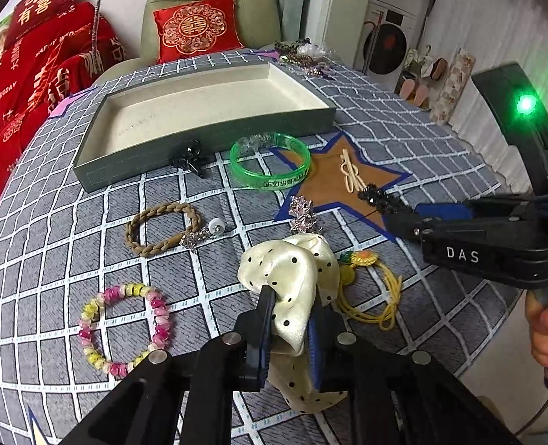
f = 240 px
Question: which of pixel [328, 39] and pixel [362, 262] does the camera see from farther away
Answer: pixel [328, 39]

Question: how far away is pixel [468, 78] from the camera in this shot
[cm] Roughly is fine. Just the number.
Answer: 129

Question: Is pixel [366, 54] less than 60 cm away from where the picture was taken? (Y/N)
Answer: N

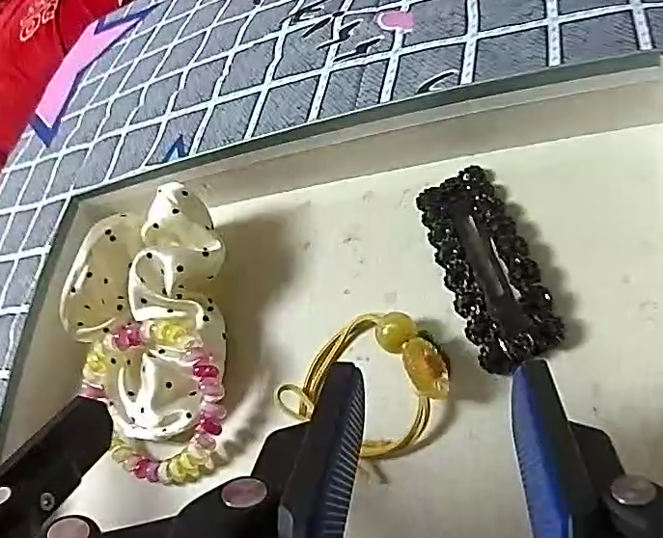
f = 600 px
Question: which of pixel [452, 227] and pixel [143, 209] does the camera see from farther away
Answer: pixel [143, 209]

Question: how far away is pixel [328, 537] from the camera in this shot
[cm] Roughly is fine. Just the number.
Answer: 8

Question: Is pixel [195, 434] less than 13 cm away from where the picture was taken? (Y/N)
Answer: N

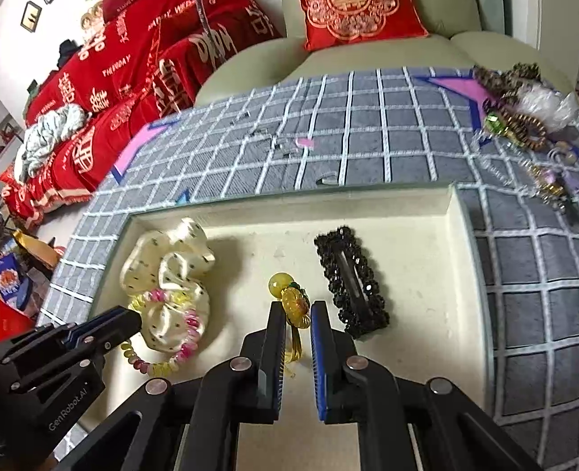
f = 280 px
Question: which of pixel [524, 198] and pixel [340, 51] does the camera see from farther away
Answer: pixel [340, 51]

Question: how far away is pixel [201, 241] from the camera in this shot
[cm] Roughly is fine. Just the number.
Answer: 19

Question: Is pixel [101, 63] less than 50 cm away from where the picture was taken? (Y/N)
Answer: N

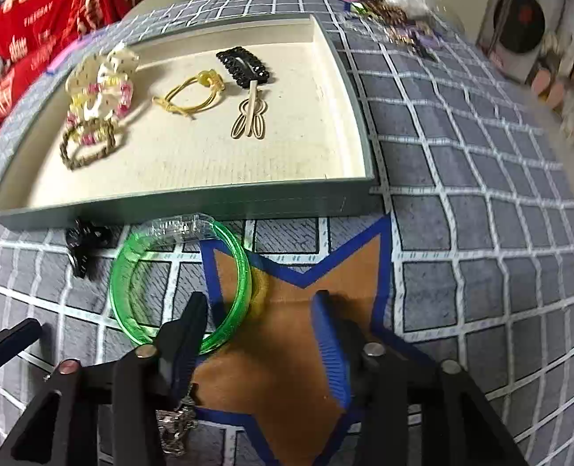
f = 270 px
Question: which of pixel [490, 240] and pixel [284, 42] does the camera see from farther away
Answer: pixel [284, 42]

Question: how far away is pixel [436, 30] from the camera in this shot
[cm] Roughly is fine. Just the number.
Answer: 27

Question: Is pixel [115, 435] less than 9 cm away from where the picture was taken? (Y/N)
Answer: Y

